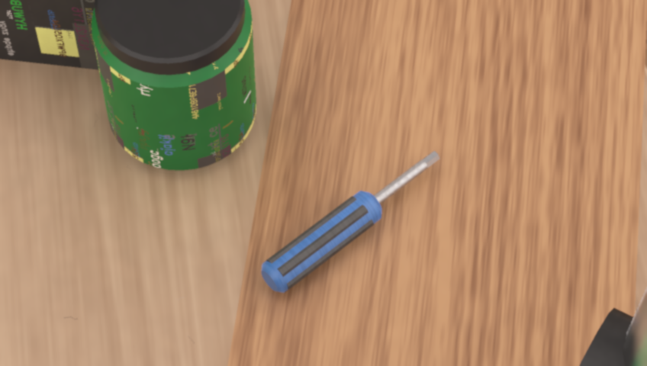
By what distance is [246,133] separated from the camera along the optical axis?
1009 mm

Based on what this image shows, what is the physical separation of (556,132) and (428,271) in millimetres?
124

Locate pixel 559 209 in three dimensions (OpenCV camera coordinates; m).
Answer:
(0.138, 0.015, 0.993)

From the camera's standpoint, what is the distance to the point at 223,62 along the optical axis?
93.0cm

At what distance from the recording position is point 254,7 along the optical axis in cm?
106.9

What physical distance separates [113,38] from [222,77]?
6.4cm

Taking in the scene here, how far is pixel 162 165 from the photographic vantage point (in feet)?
3.269

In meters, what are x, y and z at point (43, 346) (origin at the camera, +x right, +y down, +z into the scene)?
(-0.156, 0.092, 0.947)

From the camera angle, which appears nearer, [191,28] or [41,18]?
[191,28]

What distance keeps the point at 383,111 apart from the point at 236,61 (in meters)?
0.127

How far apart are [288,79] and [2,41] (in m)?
0.175

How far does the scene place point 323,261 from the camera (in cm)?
96.0

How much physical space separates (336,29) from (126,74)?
0.586ft

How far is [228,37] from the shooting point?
920mm

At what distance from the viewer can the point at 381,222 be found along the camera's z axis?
0.988 m

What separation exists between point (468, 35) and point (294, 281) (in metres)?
0.210

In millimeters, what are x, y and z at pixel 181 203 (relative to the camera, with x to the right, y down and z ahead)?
(-84, 12, 995)

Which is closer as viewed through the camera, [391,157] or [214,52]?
[214,52]

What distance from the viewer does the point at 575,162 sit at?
3.313 ft

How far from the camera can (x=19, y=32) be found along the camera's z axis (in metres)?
1.018
